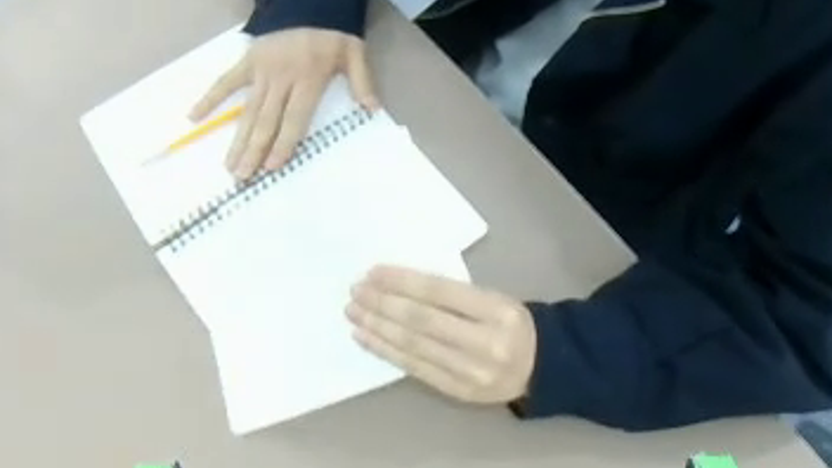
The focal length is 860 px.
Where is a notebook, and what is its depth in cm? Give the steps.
Location: (265, 256)
Opposite edges: (172, 274), (419, 152)
Apparent size = sqrt((419 - 172)^2 + (274 - 152)^2) = 275 px
Actual size: about 21.0 cm
Depth = focal length * actual size / apparent size = 860 * 21.0 / 275 = 65.7 cm
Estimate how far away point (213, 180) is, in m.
0.632
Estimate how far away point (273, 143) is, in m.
0.620
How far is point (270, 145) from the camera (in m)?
0.620
